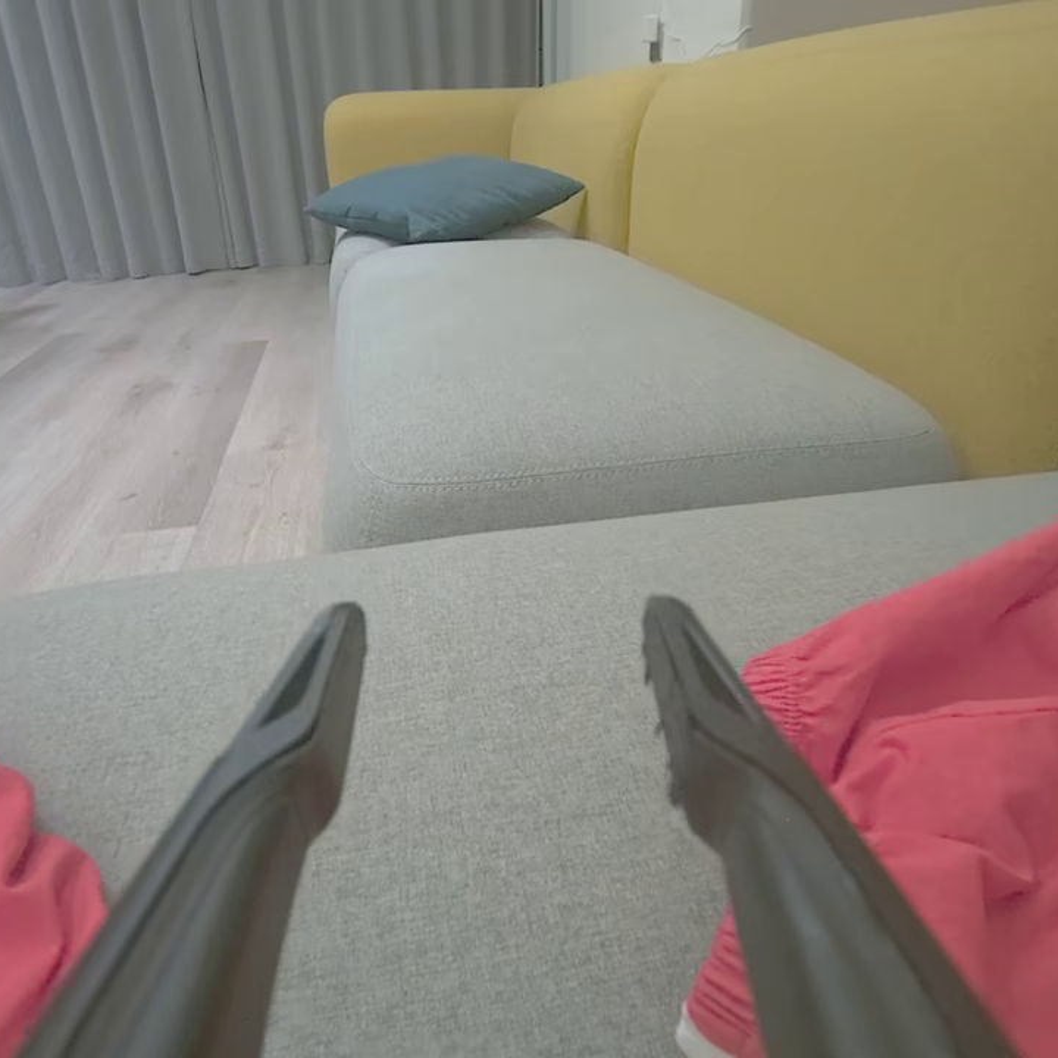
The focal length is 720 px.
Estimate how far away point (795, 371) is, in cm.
68.8
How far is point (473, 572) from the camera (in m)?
0.37
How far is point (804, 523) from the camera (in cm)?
40.2
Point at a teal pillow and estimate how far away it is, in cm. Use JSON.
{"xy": [444, 200], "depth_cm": 150.0}
